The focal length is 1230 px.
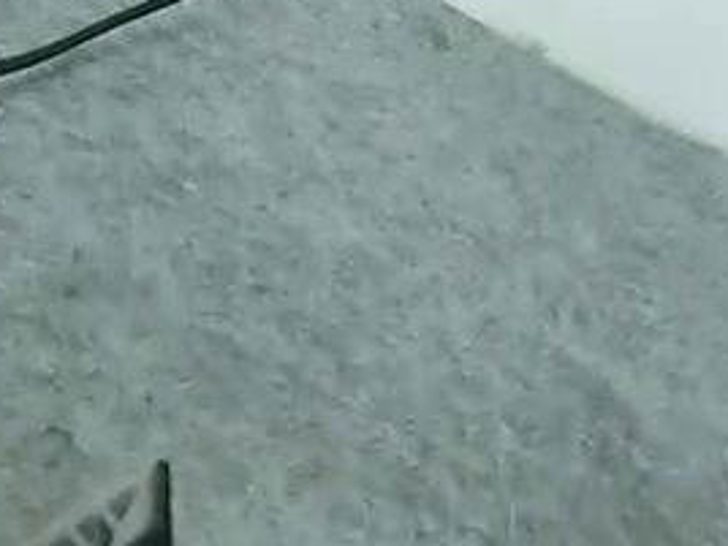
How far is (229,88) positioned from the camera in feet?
0.94

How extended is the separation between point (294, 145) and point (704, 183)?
0.14 m

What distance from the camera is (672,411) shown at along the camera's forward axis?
30.2cm

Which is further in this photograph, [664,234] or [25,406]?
[664,234]

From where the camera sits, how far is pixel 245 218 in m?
0.26

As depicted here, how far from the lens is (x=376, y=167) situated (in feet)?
0.96

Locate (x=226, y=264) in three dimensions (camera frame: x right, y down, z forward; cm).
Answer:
(-2.8, -0.2, 25.0)

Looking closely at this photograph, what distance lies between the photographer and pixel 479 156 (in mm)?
318

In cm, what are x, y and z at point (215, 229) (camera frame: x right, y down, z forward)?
(-3.1, -0.9, 25.5)

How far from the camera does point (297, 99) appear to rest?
0.30m

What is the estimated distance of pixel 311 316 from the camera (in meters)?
0.25

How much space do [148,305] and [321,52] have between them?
0.10 meters

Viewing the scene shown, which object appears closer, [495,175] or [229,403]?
[229,403]

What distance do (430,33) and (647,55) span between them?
11.5 cm

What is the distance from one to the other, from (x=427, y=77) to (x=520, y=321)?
7.8cm

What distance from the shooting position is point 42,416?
20.7 cm

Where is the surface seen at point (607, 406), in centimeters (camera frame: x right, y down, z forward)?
(5.6, 3.1, 28.9)

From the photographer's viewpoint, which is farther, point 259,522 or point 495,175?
point 495,175

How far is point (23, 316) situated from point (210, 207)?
2.16 inches

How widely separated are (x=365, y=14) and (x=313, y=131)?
2.13 inches

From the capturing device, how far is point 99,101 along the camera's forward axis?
26.0cm
